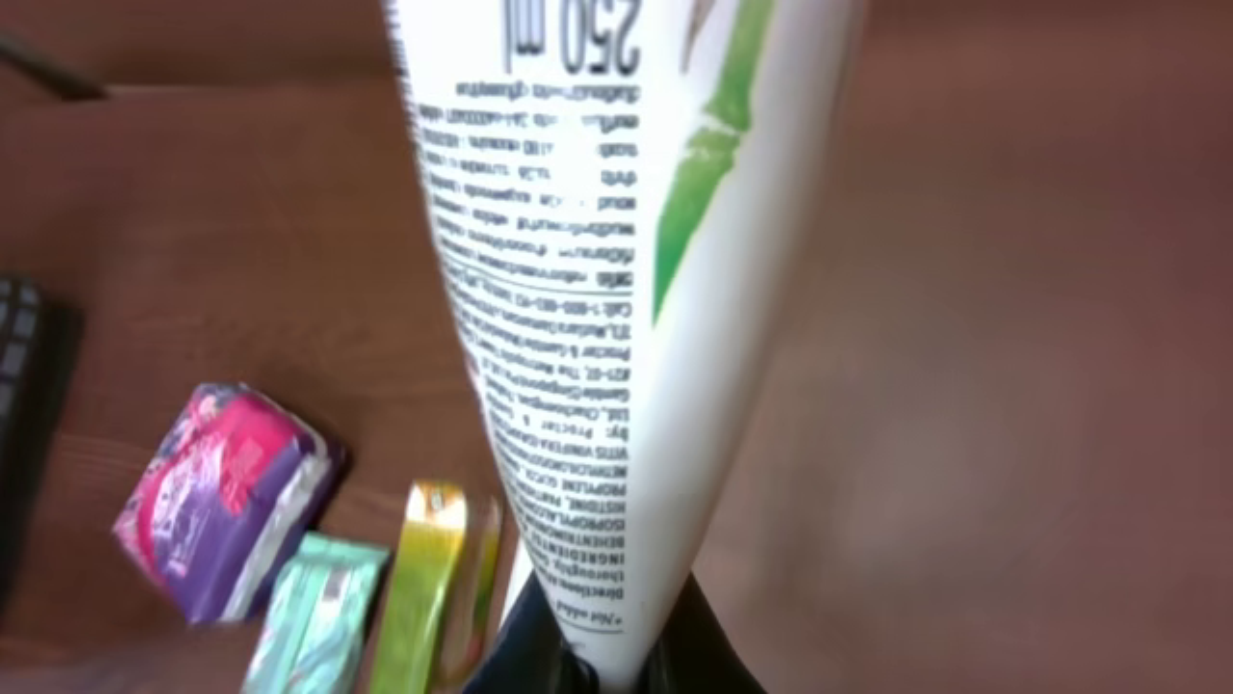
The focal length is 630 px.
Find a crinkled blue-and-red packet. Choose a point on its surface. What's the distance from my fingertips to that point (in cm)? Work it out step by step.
Where the fingertips would meet: at (609, 573), depth ≈ 9.5 cm
Crinkled blue-and-red packet: at (241, 473), depth ≈ 41.2 cm
Ahead = object depth − fingertip depth = 41.2 − 9.5 = 31.7 cm
Right of the fingertips ≈ -24.5 cm
Down from the fingertips ≈ 5.1 cm
Straight-line distance = √(ahead² + right² + down²) = √(31.7² + (-24.5)² + 5.1²) = 40.4 cm
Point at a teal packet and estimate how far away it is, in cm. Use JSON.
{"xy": [311, 646], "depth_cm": 40.0}
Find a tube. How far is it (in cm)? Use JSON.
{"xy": [619, 118], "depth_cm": 4.6}
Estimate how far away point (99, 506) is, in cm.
53.5
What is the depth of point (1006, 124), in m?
0.397
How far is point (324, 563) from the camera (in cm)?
42.5
